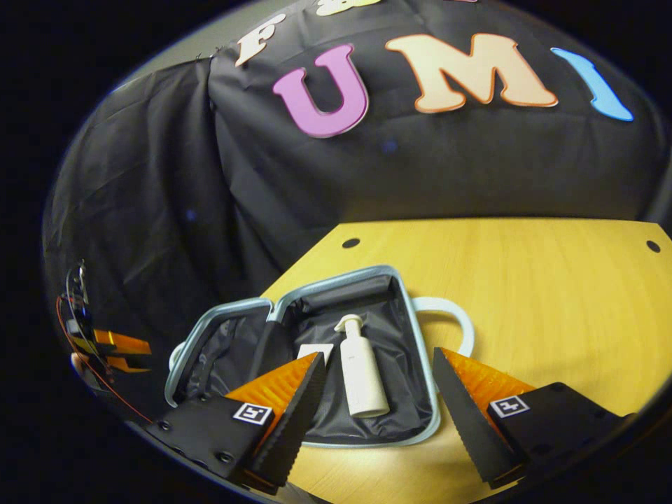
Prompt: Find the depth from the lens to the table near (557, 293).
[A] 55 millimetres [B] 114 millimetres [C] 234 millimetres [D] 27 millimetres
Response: [C] 234 millimetres

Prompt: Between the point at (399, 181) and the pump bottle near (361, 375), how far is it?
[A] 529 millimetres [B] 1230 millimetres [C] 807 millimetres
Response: [A] 529 millimetres

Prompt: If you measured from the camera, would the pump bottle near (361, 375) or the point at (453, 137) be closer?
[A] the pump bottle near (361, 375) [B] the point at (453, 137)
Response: [A] the pump bottle near (361, 375)

